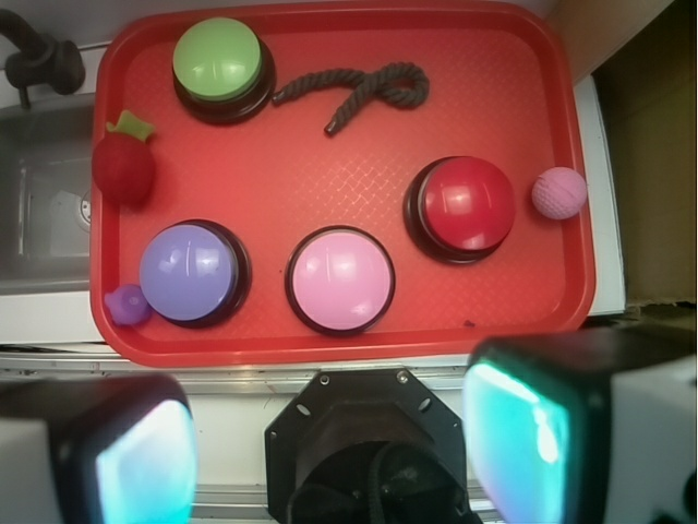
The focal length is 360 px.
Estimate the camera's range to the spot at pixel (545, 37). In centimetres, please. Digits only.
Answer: 31.6
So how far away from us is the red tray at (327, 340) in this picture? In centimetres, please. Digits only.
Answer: 29.6
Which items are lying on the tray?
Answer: Four domed buttons, a dark rope, a red plush-like item with a green top, a pink ball and a small purple object.
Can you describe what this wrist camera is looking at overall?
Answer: The camera looks down on a red tray holding four round domed buttons, a piece of dark rope and a few small toy-like objects. Part of a sink is visible on the left, and blurry gripper parts with glowing blue-green faces sit at the bottom of the view.
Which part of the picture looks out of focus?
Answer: The gripper parts near the bottom.
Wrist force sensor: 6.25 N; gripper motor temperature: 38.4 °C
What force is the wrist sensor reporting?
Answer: The wrist force sensor reports 6.25 N.
